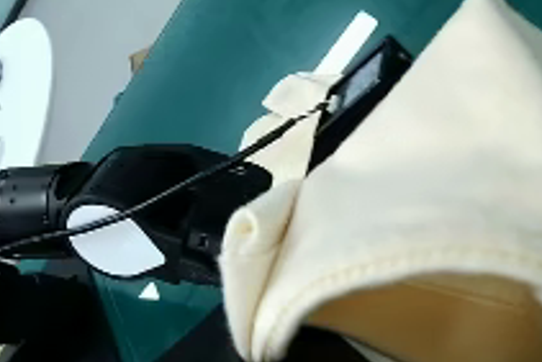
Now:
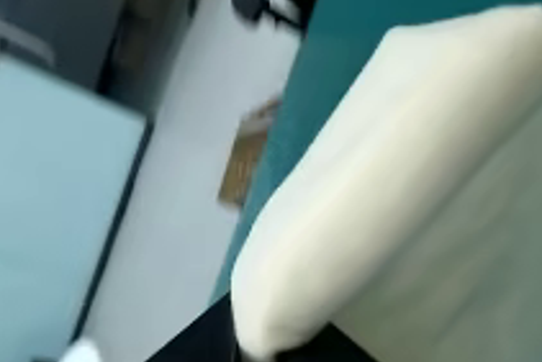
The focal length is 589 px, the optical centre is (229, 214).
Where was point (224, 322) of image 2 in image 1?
on the gripper
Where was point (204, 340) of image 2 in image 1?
on the gripper
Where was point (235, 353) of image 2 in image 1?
on the gripper
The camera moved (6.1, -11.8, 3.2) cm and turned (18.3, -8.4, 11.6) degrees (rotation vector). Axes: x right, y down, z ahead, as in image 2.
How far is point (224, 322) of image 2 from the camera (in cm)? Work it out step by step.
Same point in image 1: it moves with the camera, so can't triangulate
Depth by eye ≈ 13.9 cm
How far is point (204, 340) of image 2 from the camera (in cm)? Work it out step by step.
Same point in image 1: it moves with the camera, so can't triangulate
Depth by eye ≈ 12.9 cm
